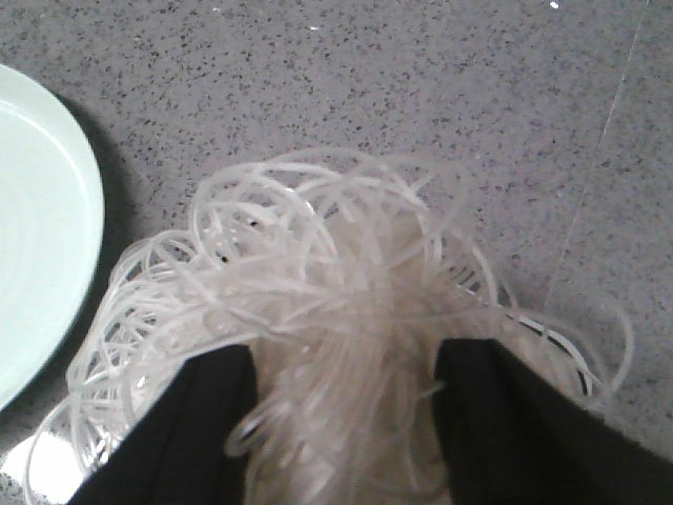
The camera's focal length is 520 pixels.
The spot at [455, 230] and the spot at [252, 243] differ in depth, and the closer of them is the spot at [252, 243].
The spot at [423, 327] is at a depth of 12.0 cm.
The picture puts the spot at [519, 304] at a depth of 22.3 cm.
From where the picture was taken, the spot at [575, 284] is about 22.8 cm away.
The z-distance from the camera to the spot at [422, 167] is 24.5 cm.
The spot at [282, 130] appears at a camera distance of 25.0 cm.
The direct distance between the spot at [455, 230] and the spot at [575, 284] works out to 5.6 cm.
The spot at [423, 327] lies at a distance from the spot at [282, 130] of about 15.5 cm.
